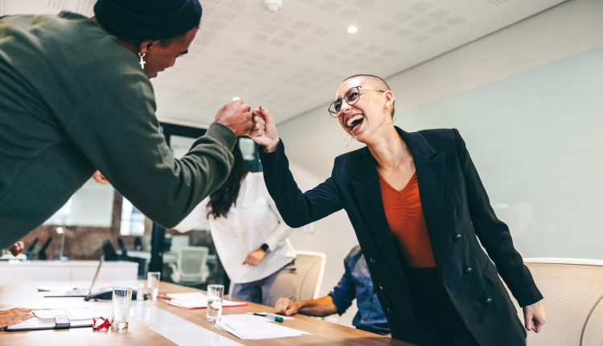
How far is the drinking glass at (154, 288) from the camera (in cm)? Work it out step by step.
Opposite edges: (154, 271), (151, 300)
Actual span: about 13.9 cm
Apparent span = sqrt((154 - 151)^2 + (300 - 271)^2) = 29 px
Focal length: about 430 px
Distance from the camera = focal length * actual span / apparent span = 430 * 13.9 / 29 = 206.1 cm
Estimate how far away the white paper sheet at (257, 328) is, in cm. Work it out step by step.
Opposite edges: (215, 325), (310, 334)
Actual span: about 30.2 cm
Apparent span = sqrt((310 - 215)^2 + (334 - 325)^2) = 95 px
Distance from the camera = focal length * actual span / apparent span = 430 * 30.2 / 95 = 136.7 cm
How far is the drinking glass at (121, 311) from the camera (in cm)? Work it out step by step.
Opposite edges: (123, 287), (118, 331)
Actual span: about 12.7 cm
Apparent span = sqrt((123 - 118)^2 + (331 - 287)^2) = 44 px
Distance from the camera = focal length * actual span / apparent span = 430 * 12.7 / 44 = 124.1 cm
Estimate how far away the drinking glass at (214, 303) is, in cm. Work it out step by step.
Opposite edges: (215, 284), (213, 323)
Actual span: about 13.2 cm
Apparent span = sqrt((215 - 213)^2 + (323 - 284)^2) = 39 px
Distance from the camera = focal length * actual span / apparent span = 430 * 13.2 / 39 = 145.5 cm
